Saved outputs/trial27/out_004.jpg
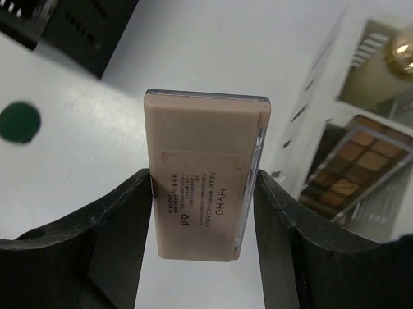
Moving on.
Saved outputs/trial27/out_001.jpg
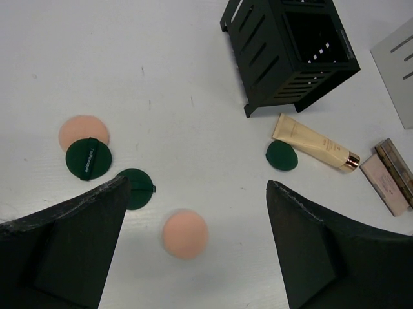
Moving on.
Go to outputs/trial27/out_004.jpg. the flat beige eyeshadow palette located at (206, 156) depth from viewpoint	5.2 inches
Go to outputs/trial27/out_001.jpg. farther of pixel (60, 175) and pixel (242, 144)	pixel (242, 144)
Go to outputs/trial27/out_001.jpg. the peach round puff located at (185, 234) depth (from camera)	12.9 inches
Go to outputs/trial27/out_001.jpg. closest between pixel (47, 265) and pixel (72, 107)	pixel (47, 265)
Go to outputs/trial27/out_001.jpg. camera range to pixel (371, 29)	22.4 inches
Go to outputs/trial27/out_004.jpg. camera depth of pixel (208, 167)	5.3 inches
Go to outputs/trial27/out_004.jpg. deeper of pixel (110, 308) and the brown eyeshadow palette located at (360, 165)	the brown eyeshadow palette located at (360, 165)
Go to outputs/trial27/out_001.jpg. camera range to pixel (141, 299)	11.7 inches
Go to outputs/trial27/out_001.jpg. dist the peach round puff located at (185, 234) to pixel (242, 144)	6.3 inches
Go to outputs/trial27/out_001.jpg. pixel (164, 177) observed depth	13.6 inches
